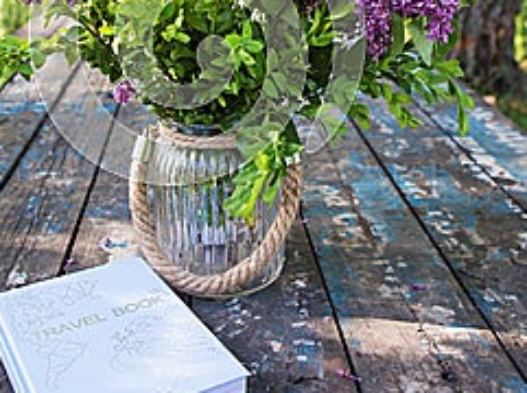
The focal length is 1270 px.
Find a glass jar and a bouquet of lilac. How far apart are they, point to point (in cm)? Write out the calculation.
Glass jar: pixel (202, 204), depth ≈ 111.6 cm
Bouquet of lilac: pixel (224, 3), depth ≈ 103.8 cm
Gap in the image plane ≈ 17.6 cm
Depth gap = 111.6 − 103.8 = 7.8 cm
Distance = √(gap in the image plane² + depth gap²) = √(17.6² + 7.8²) = 19.3 cm
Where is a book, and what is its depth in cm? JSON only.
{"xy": [108, 361], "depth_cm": 98.3}
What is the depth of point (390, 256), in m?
1.224
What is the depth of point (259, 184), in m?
1.008
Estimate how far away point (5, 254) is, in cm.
122.2
